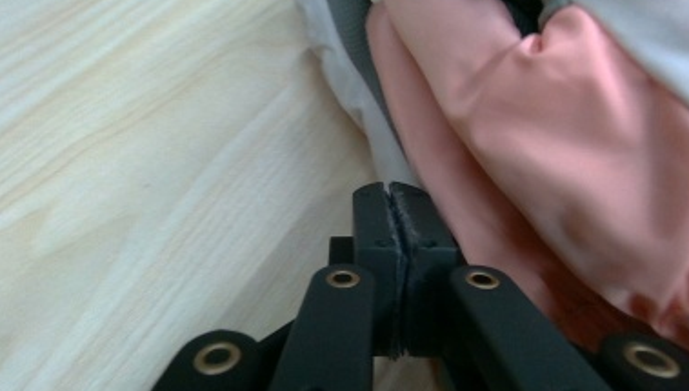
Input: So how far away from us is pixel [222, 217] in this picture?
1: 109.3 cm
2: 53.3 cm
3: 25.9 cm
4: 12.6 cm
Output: 4
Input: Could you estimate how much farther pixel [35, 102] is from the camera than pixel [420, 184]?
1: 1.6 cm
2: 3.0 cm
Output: 2
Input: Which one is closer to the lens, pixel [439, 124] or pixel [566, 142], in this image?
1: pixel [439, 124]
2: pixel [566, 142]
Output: 2
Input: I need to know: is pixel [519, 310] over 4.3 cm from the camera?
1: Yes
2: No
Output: 1
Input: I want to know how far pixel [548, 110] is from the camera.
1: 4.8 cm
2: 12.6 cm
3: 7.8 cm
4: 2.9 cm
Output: 3
